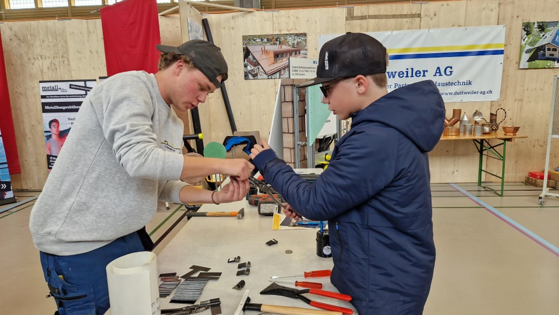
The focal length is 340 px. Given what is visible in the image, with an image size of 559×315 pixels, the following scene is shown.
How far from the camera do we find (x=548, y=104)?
5246 mm

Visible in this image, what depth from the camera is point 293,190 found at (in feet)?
3.62

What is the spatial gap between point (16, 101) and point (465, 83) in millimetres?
7232

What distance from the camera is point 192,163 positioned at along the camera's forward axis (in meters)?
1.07

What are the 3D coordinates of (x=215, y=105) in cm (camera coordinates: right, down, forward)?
(-108, -86, 570)

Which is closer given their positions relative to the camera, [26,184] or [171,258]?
[171,258]

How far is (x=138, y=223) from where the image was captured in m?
1.18

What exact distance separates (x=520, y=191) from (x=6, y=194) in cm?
760

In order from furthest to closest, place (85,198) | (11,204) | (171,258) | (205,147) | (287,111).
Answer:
(11,204) → (287,111) → (205,147) → (171,258) → (85,198)

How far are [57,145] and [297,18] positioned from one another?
172 inches

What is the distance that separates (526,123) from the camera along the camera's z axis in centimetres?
534

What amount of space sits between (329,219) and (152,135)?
2.06 feet

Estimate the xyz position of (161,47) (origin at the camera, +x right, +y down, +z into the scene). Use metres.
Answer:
(-0.45, -0.42, 1.30)

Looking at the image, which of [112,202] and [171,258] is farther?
[171,258]

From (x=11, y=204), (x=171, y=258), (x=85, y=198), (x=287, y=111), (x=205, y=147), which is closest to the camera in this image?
(x=85, y=198)

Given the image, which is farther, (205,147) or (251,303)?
(205,147)

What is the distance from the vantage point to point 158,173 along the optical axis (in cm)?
99

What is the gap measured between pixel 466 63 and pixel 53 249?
224 inches

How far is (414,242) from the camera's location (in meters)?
1.06

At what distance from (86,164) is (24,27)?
19.5 ft

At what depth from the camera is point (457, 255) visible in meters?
3.11

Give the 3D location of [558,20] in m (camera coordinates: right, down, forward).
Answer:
(4.13, -2.03, 5.05)

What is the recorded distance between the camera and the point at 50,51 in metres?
5.51
